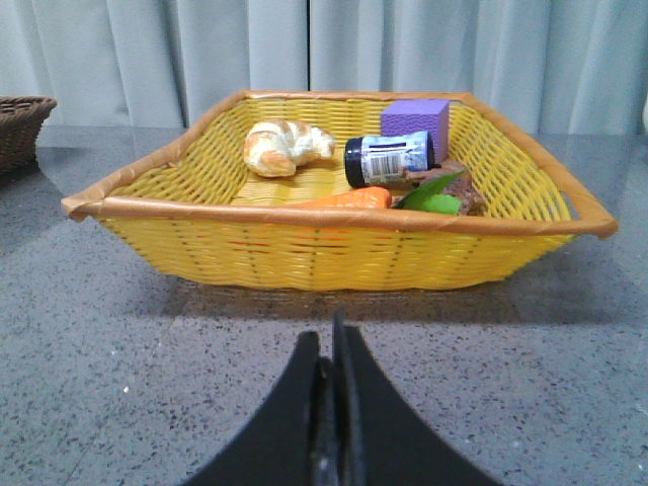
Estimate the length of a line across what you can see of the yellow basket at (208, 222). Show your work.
Actual size ≈ 28.7 cm
Edge pixels: (87, 188), (589, 193)
Size in pixels = √((589 - 87)² + (193 - 188)²) = 502 px
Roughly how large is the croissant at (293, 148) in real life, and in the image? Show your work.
Actual size ≈ 9.3 cm
Edge pixels: (244, 148), (333, 148)
Size in pixels = 333 - 244 = 89 px
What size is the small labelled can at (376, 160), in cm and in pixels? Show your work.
Actual size ≈ 8.0 cm
Edge pixels: (345, 163), (433, 155)
Size in pixels = √((433 - 345)² + (163 - 155)²) = 88 px
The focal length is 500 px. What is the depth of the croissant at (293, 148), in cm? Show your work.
Distance from the camera = focal length · actual size / size in pixels = 500 · 9.3 / 89 = 52.2 cm
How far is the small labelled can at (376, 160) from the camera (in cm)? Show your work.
Distance from the camera = focal length · actual size / size in pixels = 500 · 8.0 / 88 = 45.5 cm
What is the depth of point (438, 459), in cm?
6.5
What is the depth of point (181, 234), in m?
0.268
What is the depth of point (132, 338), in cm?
28.0
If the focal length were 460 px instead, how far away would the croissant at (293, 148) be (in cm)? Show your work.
Distance from the camera = focal length · actual size / size in pixels = 460 · 9.3 / 89 = 48.1 cm
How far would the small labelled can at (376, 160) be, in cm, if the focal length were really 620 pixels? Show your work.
Distance from the camera = focal length · actual size / size in pixels = 620 · 8.0 / 88 = 56.4 cm
